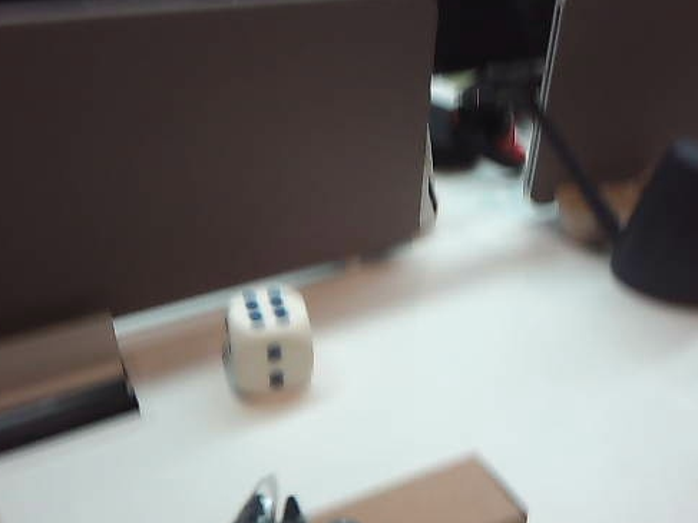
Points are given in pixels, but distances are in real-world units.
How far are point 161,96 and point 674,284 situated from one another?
2.096 ft

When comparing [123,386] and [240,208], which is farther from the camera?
[240,208]

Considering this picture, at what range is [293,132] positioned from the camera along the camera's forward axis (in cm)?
73.4

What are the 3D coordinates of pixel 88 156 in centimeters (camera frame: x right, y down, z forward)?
(-25.8, -10.4, 64.1)

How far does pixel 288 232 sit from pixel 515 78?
0.428 metres

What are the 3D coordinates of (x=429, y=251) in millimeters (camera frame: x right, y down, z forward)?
(115, -14, 935)

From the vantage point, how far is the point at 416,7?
28.66 inches

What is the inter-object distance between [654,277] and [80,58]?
0.696 meters

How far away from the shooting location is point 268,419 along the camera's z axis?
643mm

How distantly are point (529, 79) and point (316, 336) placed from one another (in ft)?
1.674

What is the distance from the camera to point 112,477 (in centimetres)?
57.7

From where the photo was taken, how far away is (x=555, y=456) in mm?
608

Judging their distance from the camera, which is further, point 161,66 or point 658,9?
point 658,9

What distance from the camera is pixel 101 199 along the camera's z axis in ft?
2.193

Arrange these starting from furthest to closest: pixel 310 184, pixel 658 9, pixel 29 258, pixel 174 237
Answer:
pixel 658 9 → pixel 310 184 → pixel 174 237 → pixel 29 258

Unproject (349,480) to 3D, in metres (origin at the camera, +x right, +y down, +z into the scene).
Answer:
(0.000, 0.195, 0.579)

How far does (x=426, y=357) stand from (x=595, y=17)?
501 millimetres

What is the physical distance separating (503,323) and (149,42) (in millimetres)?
499

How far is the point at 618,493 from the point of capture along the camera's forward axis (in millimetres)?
573

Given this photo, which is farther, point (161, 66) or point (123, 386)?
point (123, 386)

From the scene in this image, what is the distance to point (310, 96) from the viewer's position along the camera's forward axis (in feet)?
2.365

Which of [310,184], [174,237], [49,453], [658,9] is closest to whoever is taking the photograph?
[49,453]

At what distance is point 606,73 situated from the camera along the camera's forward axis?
0.912 m
